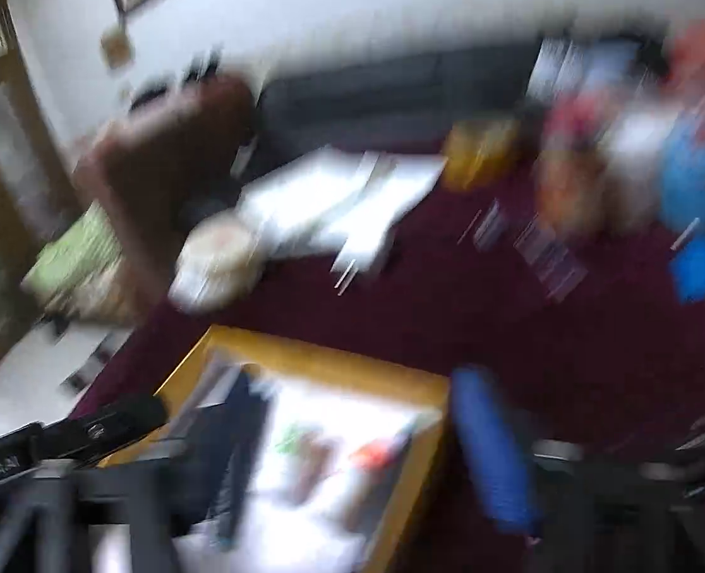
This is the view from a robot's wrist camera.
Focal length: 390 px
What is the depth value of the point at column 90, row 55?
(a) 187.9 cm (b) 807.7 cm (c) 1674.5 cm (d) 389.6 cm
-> a
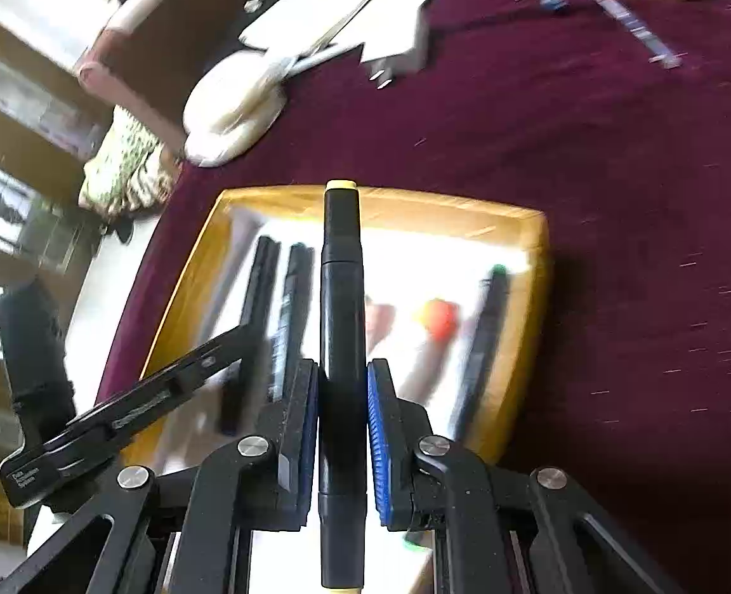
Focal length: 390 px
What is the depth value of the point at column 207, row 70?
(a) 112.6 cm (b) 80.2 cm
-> a
